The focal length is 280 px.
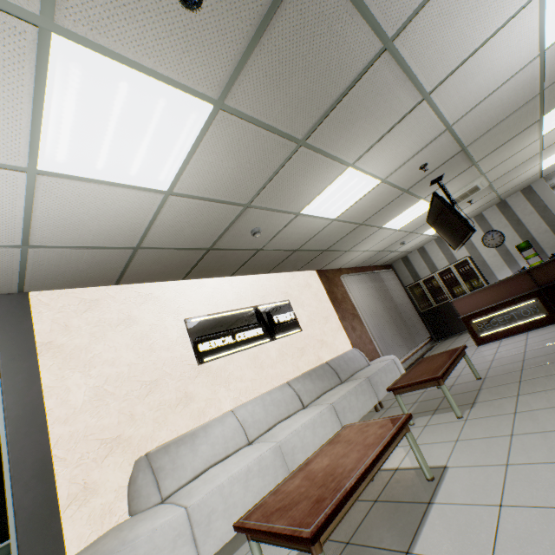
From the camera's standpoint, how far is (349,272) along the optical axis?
8.64 m

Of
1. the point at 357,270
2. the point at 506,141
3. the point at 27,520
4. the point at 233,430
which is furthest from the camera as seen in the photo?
the point at 357,270

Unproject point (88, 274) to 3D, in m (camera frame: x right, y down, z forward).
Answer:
(-2.33, -0.04, 3.43)

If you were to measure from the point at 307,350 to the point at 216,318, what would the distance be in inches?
85.0

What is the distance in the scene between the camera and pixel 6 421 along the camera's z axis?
8.76ft

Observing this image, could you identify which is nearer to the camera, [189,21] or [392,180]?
[189,21]

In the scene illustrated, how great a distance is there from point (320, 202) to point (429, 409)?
343 cm

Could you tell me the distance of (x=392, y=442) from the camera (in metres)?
2.25

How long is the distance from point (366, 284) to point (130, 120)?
25.8ft

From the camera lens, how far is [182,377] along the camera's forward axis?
3.93m

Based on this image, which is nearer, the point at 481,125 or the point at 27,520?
the point at 27,520

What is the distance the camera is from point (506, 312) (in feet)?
20.2

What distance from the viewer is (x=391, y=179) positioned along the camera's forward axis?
14.2ft

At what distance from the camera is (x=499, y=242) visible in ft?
28.7

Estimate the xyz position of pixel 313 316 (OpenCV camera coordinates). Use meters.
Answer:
(0.84, 0.92, 6.46)

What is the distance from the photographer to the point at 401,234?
7.62m

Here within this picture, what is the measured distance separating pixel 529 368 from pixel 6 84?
6.09 metres

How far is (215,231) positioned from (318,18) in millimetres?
2409

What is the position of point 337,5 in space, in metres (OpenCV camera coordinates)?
(0.39, -1.75, 1.78)

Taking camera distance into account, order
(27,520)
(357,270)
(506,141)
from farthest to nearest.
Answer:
(357,270)
(506,141)
(27,520)

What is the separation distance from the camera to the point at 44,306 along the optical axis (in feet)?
10.9

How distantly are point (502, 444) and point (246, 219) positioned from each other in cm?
356

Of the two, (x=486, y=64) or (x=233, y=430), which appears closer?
(x=486, y=64)
